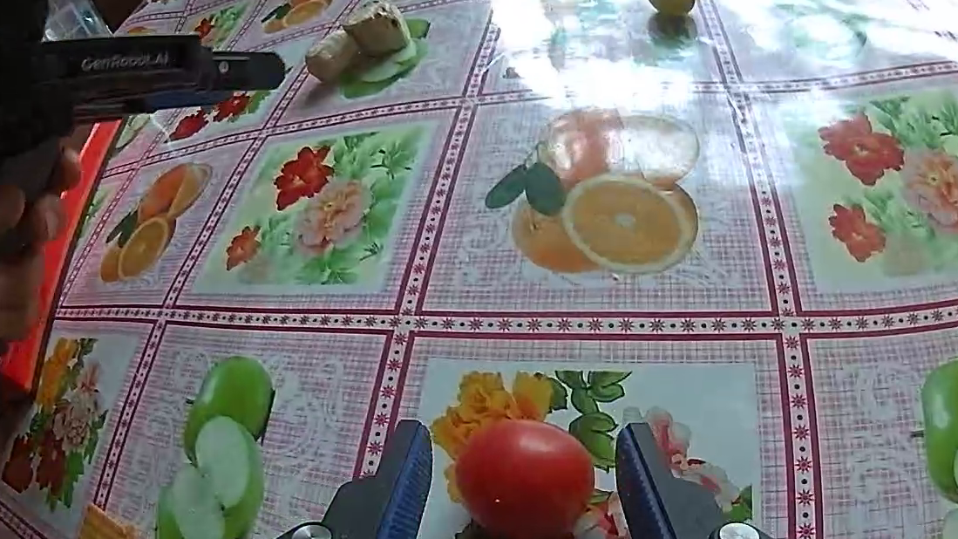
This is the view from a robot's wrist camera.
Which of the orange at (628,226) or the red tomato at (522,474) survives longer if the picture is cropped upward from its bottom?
the orange
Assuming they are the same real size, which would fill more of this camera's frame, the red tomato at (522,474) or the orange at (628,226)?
the red tomato
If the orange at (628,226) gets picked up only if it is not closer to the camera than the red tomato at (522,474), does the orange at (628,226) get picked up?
yes
